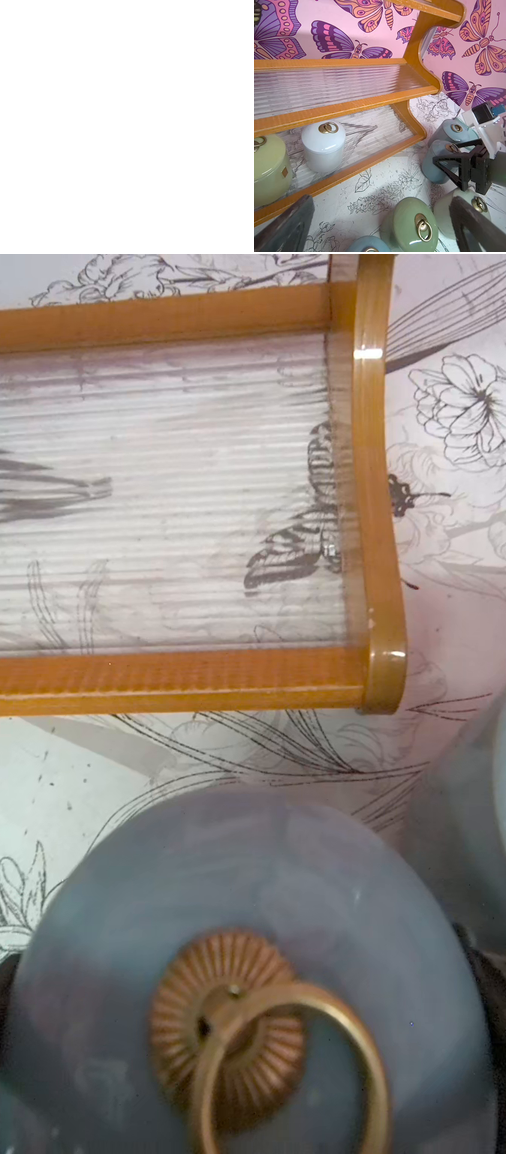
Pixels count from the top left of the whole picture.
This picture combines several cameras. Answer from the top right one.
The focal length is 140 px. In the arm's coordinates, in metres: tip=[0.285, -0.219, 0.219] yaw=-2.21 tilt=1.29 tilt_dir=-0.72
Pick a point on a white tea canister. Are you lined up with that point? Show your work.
White tea canister: pixel (323, 146)
Going straight down, the gripper lands at: (354, 240)
Gap right in the image ≈ -0.071 m
Gap up in the image ≈ 0.113 m
Image right, in the arm's axes = (cos(yaw), sin(yaw)) = (cos(-2.21), sin(-2.21)) = (-0.597, -0.803)
Image up, in the arm's axes = (-sin(yaw), cos(yaw)) = (0.803, -0.597)
Move = gap right * image right + gap up * image up = -0.071 * (-0.597, -0.803) + 0.113 * (0.803, -0.597) = (0.133, -0.010) m
New position = tip + move = (0.285, -0.219) + (0.133, -0.010) = (0.418, -0.229) m
Distance to move = sqrt(0.133^2 + (-0.010)^2) = 0.133 m
Lined up (within 0.02 m)? 0.133 >= 0.02, so no
